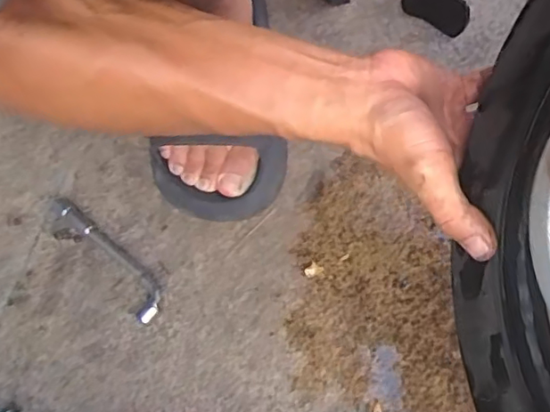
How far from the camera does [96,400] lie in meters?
0.446

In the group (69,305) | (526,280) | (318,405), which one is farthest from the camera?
(69,305)

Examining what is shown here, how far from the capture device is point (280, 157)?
20.07 inches

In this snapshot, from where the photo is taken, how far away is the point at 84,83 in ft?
1.043

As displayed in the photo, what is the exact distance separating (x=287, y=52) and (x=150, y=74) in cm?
7.7

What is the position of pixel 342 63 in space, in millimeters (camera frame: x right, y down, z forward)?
(39, -80, 328)

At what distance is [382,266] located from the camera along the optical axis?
0.469 meters

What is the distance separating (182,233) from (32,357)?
154 mm

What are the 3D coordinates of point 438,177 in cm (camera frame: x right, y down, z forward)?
(8.4, -1.5, 29.1)

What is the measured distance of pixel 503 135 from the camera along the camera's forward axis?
303 mm

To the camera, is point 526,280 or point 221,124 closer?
point 526,280

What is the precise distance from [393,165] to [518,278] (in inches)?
3.53

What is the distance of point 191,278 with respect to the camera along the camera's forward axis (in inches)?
19.07

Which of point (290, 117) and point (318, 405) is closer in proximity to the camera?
point (290, 117)

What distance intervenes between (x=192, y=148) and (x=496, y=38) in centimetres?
30.7

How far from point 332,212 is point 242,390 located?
0.167 metres

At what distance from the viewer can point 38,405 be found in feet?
1.484

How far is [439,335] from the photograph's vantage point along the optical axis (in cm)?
44.0

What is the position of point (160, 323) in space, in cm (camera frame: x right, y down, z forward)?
(-9.3, 9.7, 46.9)

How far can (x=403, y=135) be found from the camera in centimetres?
29.8

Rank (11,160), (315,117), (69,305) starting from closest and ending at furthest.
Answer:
(315,117)
(69,305)
(11,160)

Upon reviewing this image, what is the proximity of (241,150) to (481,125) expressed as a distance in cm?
22.9

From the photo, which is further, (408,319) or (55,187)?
(55,187)
